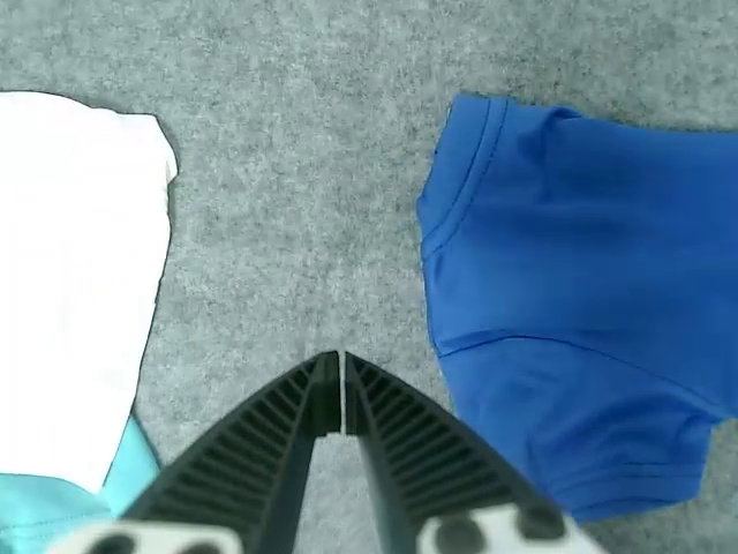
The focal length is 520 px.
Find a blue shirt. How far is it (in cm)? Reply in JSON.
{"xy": [577, 289], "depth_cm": 24.5}
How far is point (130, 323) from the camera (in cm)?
27.2
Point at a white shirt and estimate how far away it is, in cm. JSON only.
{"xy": [69, 266], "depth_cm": 26.2}
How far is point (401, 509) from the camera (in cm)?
8.2
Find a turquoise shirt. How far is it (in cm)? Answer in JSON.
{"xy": [35, 514], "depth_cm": 26.5}
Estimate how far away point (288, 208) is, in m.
0.269
